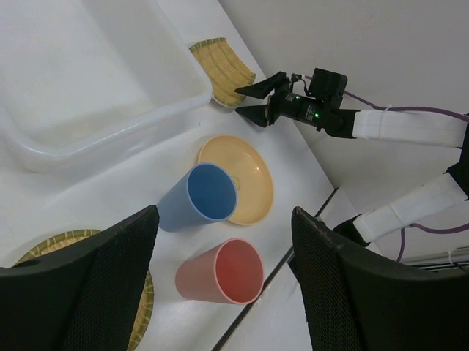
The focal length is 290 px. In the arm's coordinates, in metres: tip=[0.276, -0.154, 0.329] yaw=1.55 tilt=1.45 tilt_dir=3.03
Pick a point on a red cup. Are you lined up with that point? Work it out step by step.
Red cup: pixel (227, 274)
Spot straight below the gripper: (79, 289)
Error right in the image ~ 0.195 m
Error up in the image ~ 0.037 m
Image right, in the arm's axes = (cos(yaw), sin(yaw)) = (cos(1.55), sin(1.55)) = (0.021, 1.000)
Image up, in the arm's axes = (-sin(yaw), cos(yaw)) = (-1.000, 0.021)
Move = error right * image right + error up * image up = 0.195 * (0.021, 1.000) + 0.037 * (-1.000, 0.021) = (-0.033, 0.196) m
New position = tip + move = (0.276, -0.154) + (-0.033, 0.196) = (0.243, 0.042) m
Distance to move = sqrt((-0.033)**2 + 0.196**2) = 0.199 m
Lined up (within 0.02 m)? 0.199 >= 0.02, so no
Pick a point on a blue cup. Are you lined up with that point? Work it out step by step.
Blue cup: pixel (202, 199)
Spot straight below the gripper: (79, 289)
Error right in the image ~ 0.133 m
Error up in the image ~ 0.144 m
Image right, in the arm's axes = (cos(yaw), sin(yaw)) = (cos(1.55), sin(1.55)) = (0.021, 1.000)
Image up, in the arm's axes = (-sin(yaw), cos(yaw)) = (-1.000, 0.021)
Move = error right * image right + error up * image up = 0.133 * (0.021, 1.000) + 0.144 * (-1.000, 0.021) = (-0.141, 0.136) m
New position = tip + move = (0.276, -0.154) + (-0.141, 0.136) = (0.135, -0.018) m
Distance to move = sqrt((-0.141)**2 + 0.136**2) = 0.196 m
Lined up (within 0.02 m)? 0.196 >= 0.02, so no
